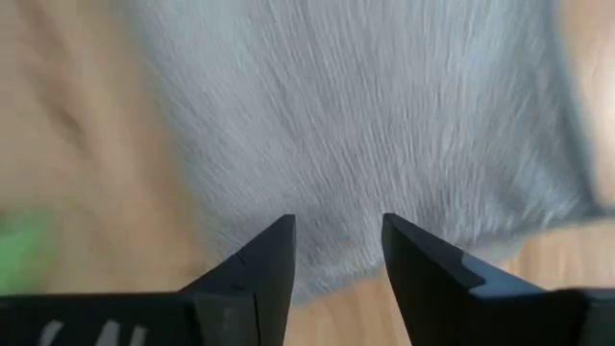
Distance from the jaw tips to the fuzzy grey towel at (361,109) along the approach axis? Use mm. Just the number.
24

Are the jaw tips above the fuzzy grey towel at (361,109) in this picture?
no

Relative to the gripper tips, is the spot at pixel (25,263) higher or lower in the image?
lower

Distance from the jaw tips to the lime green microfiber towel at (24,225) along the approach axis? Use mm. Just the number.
6

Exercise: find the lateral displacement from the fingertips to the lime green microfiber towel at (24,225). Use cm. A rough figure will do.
left: 12

